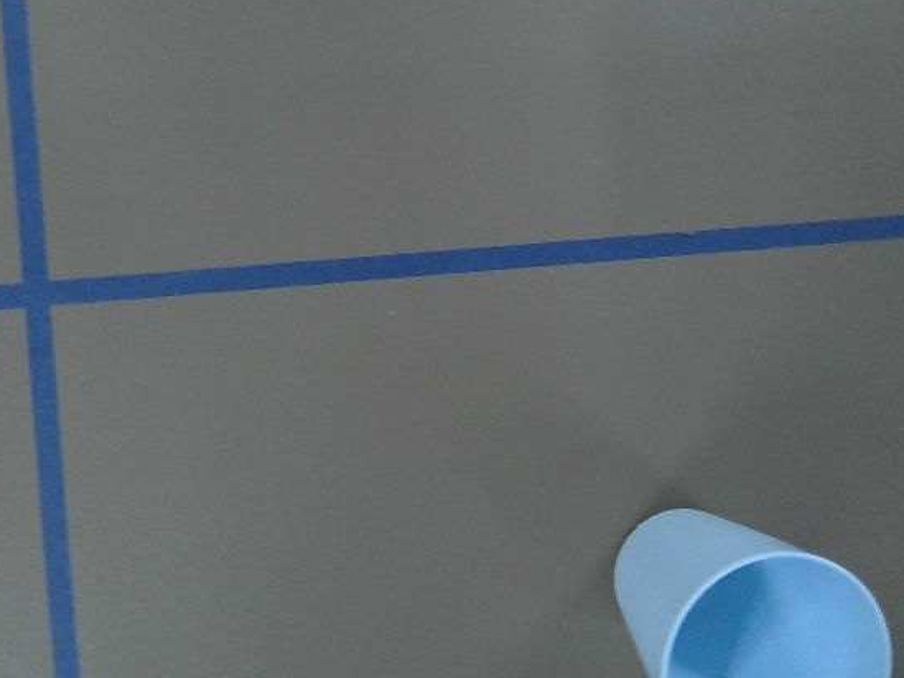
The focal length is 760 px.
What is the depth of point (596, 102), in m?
0.321
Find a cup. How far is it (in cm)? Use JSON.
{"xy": [759, 593], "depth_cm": 30.5}
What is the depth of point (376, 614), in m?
0.320
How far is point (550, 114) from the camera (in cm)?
32.0
